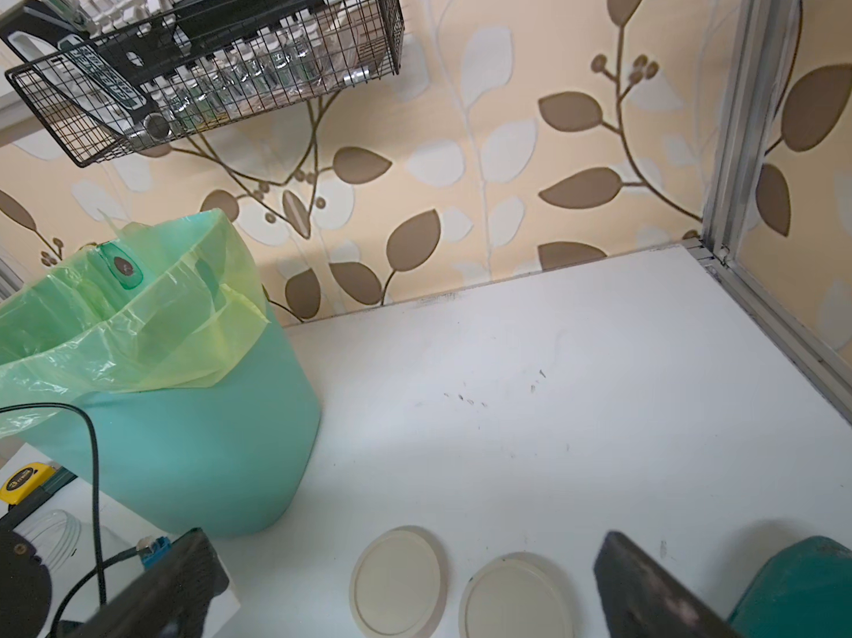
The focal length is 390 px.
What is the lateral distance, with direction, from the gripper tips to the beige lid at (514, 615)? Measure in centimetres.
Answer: 8.5 cm right
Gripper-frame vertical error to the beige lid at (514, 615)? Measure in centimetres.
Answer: 21.6 cm down
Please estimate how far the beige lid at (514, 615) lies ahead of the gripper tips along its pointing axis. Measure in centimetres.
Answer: around 11.0 cm
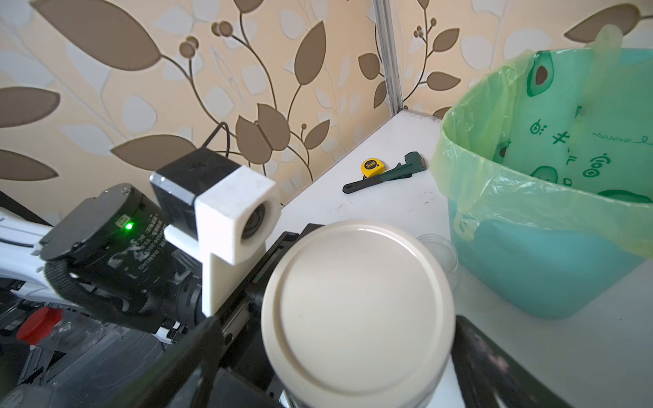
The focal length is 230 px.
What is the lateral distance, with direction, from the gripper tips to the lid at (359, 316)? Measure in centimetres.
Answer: 1.1 cm right
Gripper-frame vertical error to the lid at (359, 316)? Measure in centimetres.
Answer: 0.2 cm up
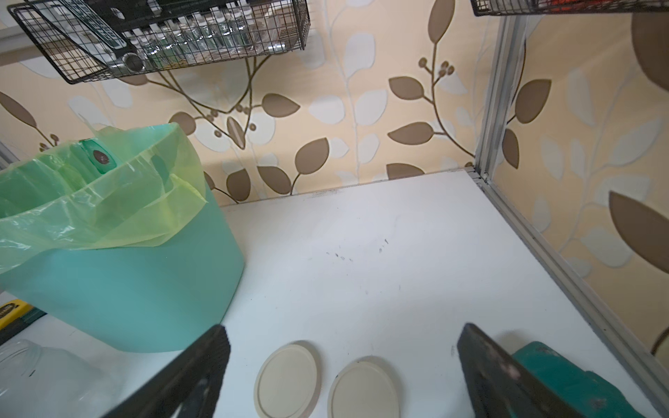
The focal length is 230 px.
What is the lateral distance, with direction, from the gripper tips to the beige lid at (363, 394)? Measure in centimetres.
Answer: 2.6 cm right
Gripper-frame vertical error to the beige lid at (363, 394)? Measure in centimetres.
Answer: 21.9 cm down
